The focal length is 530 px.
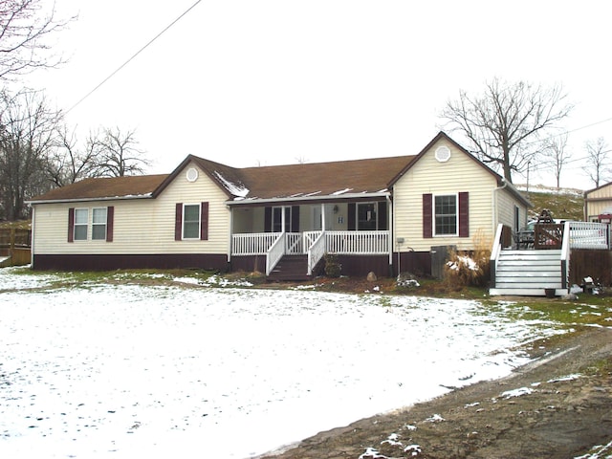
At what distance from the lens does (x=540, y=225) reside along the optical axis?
17.6m

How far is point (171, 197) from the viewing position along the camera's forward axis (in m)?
22.9

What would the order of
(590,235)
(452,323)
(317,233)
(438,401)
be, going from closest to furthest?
(438,401)
(452,323)
(590,235)
(317,233)

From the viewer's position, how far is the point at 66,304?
12758mm

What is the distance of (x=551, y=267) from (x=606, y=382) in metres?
9.83

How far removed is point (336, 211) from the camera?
22.0m

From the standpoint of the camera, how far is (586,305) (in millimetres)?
13195

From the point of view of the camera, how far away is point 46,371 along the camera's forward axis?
658 centimetres

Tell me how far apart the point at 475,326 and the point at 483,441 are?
19.8 ft

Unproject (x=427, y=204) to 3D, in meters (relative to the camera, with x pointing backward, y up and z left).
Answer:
(-18.66, 0.89, -4.27)

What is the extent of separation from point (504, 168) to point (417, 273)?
28.7m

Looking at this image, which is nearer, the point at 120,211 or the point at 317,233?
the point at 317,233

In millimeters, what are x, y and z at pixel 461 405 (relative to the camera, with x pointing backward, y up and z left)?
(-5664, -1875, -1651)

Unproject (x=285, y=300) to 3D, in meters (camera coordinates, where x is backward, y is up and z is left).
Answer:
(-13.94, -1.86, 0.54)

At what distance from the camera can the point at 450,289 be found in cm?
1586

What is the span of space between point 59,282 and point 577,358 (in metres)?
17.4

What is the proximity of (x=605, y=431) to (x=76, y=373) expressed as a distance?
5.76 metres

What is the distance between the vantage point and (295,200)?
20.8 metres

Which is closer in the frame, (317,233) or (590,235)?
(590,235)

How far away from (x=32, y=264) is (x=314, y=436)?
961 inches

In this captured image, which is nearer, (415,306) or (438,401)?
(438,401)

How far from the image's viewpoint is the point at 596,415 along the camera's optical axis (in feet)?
16.6

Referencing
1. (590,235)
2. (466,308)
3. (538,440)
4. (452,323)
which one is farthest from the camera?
(590,235)
